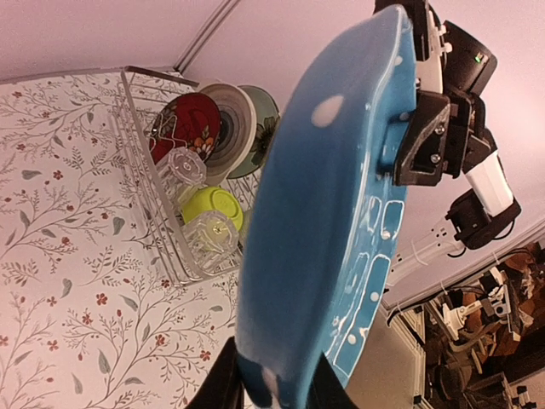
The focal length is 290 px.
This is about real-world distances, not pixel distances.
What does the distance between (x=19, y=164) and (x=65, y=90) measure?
208 millimetres

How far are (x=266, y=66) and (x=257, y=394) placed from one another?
0.79 metres

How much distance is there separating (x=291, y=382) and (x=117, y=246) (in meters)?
0.39

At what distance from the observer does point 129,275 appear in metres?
0.37

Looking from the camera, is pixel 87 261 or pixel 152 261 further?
pixel 152 261

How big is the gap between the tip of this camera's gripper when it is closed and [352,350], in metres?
0.11

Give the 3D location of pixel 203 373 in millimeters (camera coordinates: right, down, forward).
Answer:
(-95, 247, 357)

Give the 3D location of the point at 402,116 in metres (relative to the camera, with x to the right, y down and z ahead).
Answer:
(0.081, -0.051, 0.159)

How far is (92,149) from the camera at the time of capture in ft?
1.42

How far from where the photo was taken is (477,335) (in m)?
1.94

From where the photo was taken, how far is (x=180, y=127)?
0.50m

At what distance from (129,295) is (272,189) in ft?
1.22

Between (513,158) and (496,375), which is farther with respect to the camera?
(496,375)

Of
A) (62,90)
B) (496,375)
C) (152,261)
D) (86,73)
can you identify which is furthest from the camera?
(496,375)

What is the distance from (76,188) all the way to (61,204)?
0.129 ft

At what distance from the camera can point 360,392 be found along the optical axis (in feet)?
1.79

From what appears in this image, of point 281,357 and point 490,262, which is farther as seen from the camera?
point 490,262

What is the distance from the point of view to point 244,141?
0.49 meters

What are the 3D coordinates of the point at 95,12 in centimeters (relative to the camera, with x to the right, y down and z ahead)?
(-33.9, -36.7, 41.5)

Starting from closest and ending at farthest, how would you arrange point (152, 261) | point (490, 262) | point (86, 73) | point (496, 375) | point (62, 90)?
point (152, 261) < point (62, 90) < point (86, 73) < point (490, 262) < point (496, 375)

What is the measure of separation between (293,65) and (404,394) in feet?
3.20

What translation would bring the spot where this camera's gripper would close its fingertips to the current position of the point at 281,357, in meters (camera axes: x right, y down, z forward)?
(0.002, -0.015, -0.032)

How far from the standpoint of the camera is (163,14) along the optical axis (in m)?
0.57

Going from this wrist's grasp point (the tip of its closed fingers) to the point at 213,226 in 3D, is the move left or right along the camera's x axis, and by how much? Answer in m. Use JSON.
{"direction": "left", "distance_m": 0.075}

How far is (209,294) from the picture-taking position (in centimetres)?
44.9

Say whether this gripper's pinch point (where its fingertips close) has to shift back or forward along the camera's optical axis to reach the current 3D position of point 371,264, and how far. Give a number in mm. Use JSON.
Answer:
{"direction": "forward", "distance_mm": 110}

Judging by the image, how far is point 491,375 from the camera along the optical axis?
6.881 ft
